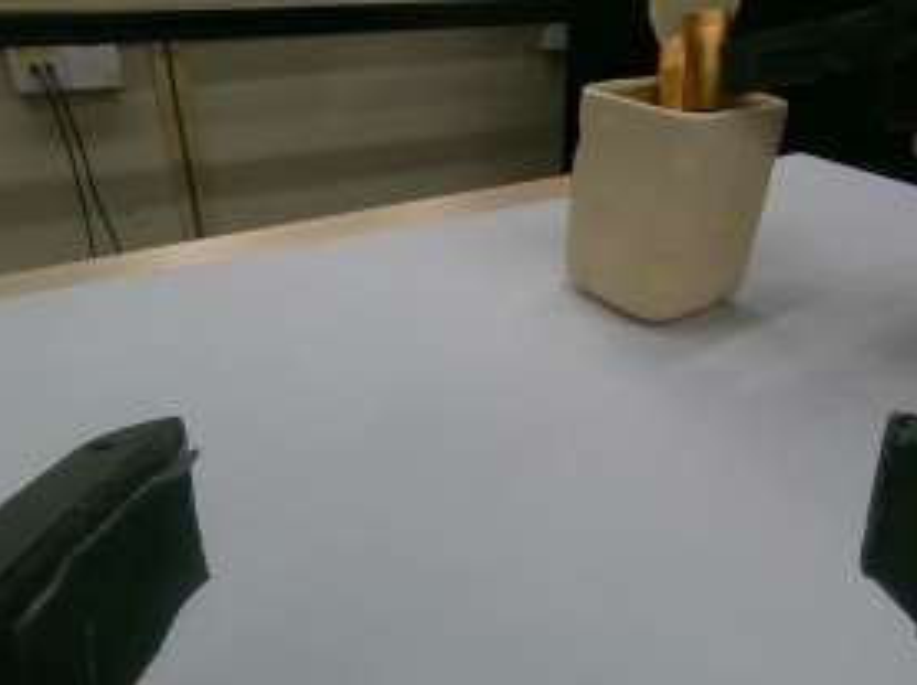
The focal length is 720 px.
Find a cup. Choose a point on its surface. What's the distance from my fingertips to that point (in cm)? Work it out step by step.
Where the fingertips would meet: at (518, 445), depth ≈ 11.4 cm
Cup: at (663, 200), depth ≈ 34.2 cm
Forward = object depth - fingertip depth = 34.2 - 11.4 = 22.8 cm
Right of the fingertips ≈ 8.9 cm
Down from the fingertips ≈ -10.2 cm
Distance = √(forward² + right² + down²) = √(22.8² + 8.9² + (-10.2)²) = 26.5 cm
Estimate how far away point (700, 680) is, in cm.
20.8
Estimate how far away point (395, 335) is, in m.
0.366
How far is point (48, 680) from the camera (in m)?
0.065
